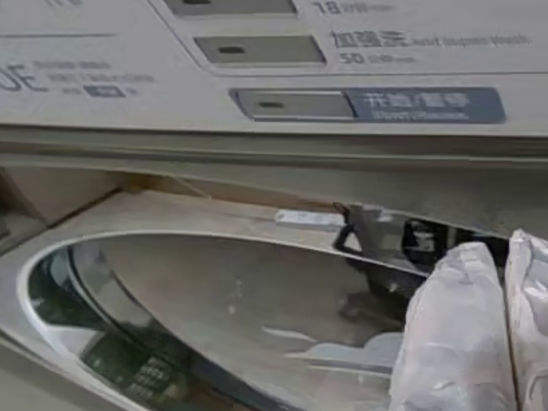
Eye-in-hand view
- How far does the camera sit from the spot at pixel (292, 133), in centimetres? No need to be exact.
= 21
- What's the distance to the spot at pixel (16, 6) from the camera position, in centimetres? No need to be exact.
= 20
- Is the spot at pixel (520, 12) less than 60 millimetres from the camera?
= no
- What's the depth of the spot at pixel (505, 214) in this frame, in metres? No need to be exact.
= 0.22
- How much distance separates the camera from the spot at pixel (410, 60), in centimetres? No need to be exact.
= 17
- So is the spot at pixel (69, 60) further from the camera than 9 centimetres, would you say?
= yes
